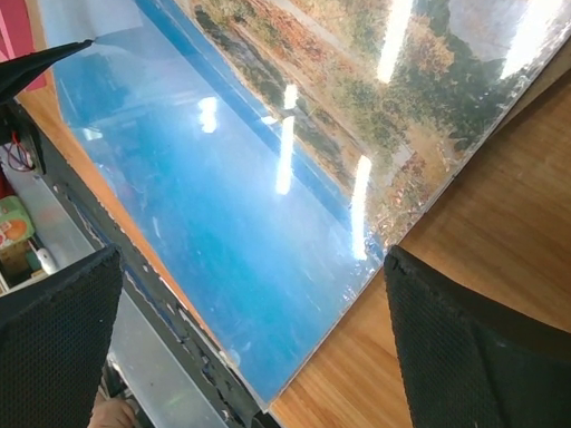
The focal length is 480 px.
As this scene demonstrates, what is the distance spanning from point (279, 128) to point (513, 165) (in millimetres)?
87

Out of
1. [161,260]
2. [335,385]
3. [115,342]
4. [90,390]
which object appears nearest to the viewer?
[90,390]

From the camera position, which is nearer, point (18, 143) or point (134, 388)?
point (18, 143)

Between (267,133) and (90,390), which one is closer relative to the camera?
(90,390)

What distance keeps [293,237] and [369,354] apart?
2.46 inches

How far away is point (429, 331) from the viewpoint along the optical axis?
0.109 meters

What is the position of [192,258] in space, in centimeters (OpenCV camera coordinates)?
(-6.1, 2.9, 31.6)

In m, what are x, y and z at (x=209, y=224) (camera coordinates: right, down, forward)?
(-0.044, 0.006, 0.275)

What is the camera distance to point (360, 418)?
0.251m

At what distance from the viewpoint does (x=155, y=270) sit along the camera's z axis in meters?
0.423

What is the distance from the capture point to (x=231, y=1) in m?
0.168

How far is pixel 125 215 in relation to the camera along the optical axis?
1.337 ft

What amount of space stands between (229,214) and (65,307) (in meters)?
0.148

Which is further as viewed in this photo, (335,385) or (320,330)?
(335,385)

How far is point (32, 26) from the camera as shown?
0.367 metres

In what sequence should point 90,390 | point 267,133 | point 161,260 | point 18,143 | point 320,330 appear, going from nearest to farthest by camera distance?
1. point 90,390
2. point 267,133
3. point 320,330
4. point 161,260
5. point 18,143

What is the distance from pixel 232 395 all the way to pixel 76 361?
0.315 m

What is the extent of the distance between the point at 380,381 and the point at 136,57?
0.202 m

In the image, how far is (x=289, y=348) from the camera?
0.266 m

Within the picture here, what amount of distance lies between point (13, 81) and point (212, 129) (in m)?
0.147

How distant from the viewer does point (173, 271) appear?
0.350m

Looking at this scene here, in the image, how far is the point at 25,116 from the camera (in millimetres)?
555

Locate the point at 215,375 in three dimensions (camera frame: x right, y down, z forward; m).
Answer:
(-0.061, 0.139, 0.420)
